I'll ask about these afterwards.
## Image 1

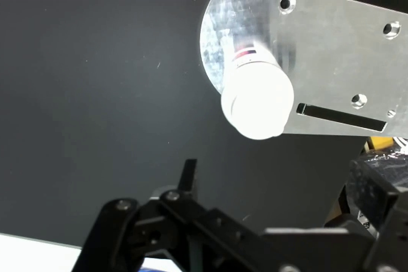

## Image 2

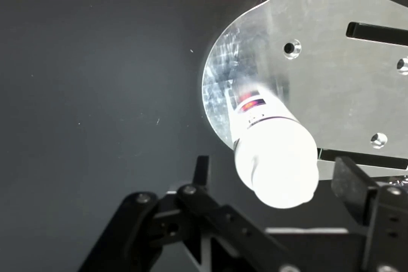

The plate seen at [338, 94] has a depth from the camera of 24.6 centimeters.
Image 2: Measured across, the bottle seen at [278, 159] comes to 5.3 centimeters.
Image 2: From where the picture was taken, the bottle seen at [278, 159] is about 16.5 centimeters away.
